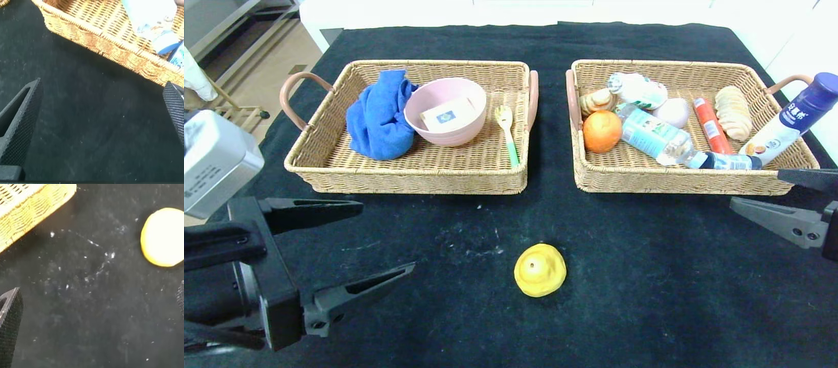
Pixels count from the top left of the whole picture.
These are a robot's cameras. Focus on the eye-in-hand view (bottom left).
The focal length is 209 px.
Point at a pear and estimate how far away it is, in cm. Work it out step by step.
Position in the image: (169, 237)
Endpoints: (155, 265), (179, 210)
Span in the image = √((179 - 155)² + (265 - 210)²) = 60 px
Real span ≈ 7.5 cm
Distance from the camera = focal length × real span / span in the image = 209 × 7.5 / 60 = 26.1 cm
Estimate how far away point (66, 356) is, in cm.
26.6
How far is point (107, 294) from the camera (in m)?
0.285
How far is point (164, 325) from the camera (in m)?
0.282
